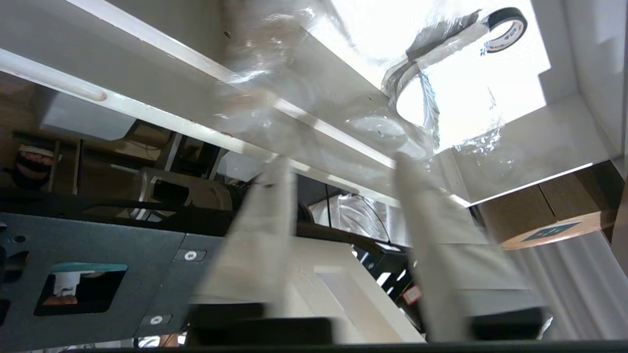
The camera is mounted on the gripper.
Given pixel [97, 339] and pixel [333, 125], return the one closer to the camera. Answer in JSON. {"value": "pixel [97, 339]"}
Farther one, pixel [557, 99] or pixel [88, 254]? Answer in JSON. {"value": "pixel [557, 99]"}
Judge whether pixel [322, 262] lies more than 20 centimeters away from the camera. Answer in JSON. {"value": true}
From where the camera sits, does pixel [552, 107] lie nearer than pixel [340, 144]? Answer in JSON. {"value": false}
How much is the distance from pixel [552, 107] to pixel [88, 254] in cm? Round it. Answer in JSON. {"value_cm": 81}
